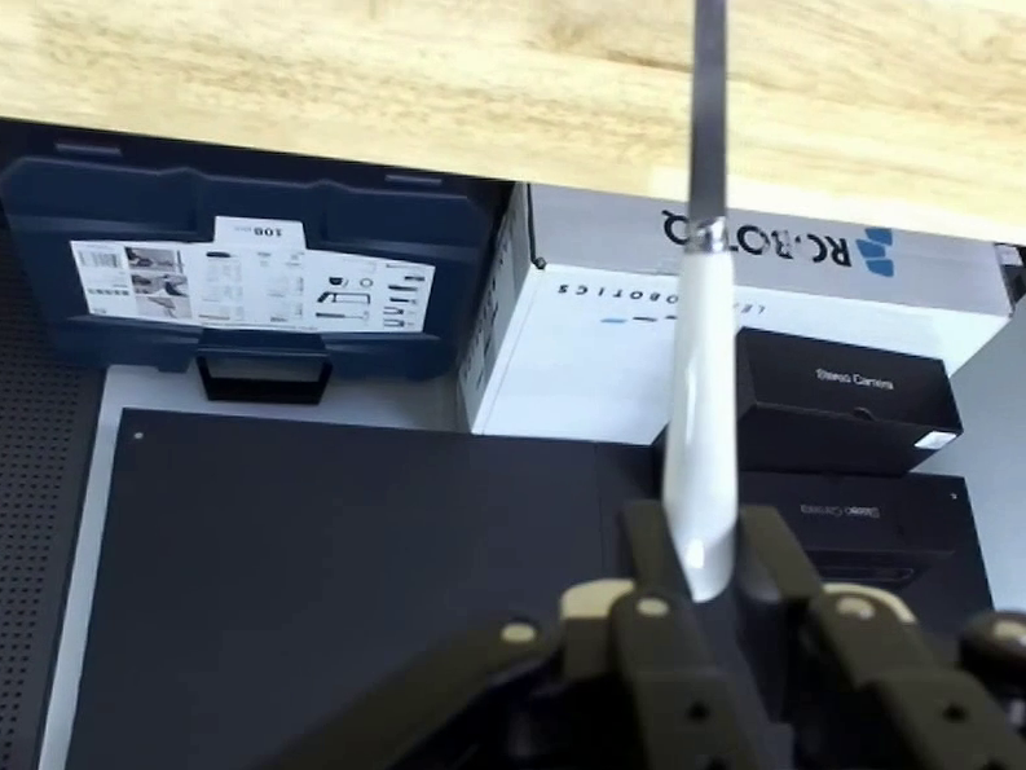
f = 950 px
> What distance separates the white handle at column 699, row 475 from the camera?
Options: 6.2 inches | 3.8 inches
6.2 inches
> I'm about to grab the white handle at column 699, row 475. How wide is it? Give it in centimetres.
1.1 centimetres
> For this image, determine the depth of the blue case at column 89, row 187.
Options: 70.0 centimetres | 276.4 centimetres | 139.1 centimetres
70.0 centimetres
